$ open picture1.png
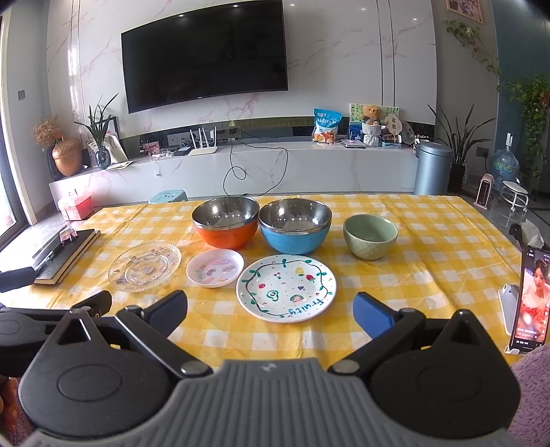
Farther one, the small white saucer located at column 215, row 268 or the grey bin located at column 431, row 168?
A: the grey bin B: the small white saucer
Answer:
A
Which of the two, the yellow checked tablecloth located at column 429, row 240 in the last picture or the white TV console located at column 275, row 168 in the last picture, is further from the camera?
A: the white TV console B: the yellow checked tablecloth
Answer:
A
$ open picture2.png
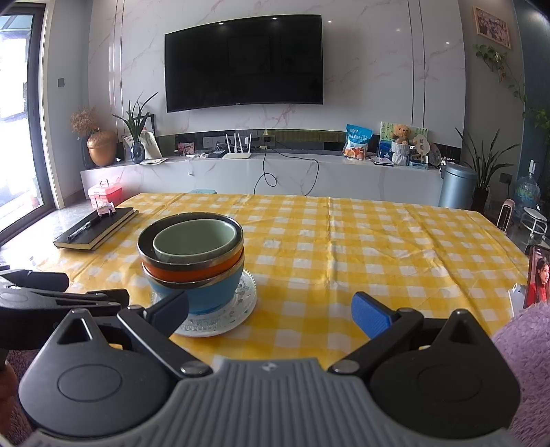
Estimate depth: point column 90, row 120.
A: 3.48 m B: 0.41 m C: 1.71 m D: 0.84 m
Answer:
C
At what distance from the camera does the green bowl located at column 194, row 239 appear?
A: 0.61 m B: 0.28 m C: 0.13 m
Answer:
B
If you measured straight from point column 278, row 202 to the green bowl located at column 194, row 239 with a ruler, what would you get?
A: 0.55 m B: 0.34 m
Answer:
B
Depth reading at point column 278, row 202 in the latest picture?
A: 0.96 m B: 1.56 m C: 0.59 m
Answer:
C
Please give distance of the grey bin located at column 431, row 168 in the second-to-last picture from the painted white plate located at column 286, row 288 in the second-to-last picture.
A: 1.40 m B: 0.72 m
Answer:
A
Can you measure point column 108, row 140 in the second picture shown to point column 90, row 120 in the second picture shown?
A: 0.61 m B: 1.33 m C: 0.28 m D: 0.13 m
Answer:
C
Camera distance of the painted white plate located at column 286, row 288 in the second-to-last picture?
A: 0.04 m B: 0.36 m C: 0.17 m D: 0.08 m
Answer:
B
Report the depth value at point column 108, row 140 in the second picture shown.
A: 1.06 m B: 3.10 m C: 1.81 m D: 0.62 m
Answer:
C
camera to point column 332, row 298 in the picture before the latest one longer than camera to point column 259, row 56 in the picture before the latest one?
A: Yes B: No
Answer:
B
